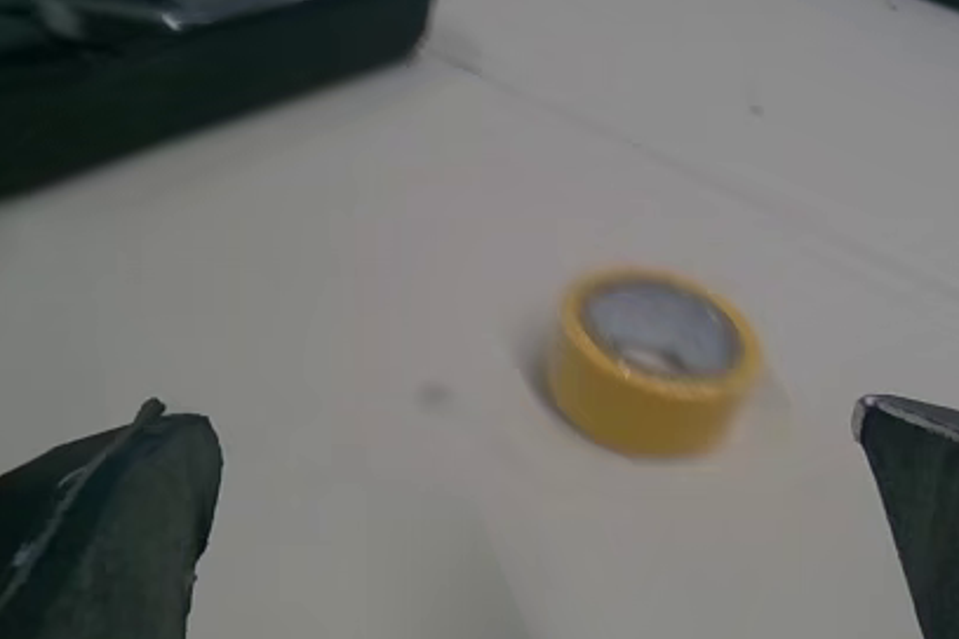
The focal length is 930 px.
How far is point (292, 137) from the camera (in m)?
0.281
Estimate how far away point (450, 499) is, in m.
0.175
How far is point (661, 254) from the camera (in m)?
0.258
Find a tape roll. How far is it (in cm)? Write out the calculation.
Pixel: (656, 360)
Edge pixels: (557, 333), (746, 396)
Span in the image = √((746 - 557)² + (396 - 333)²) = 199 px
Actual span ≈ 4.1 cm
Distance from the camera = focal length · actual span / span in the image = 930 · 4.1 / 199 = 19.2 cm
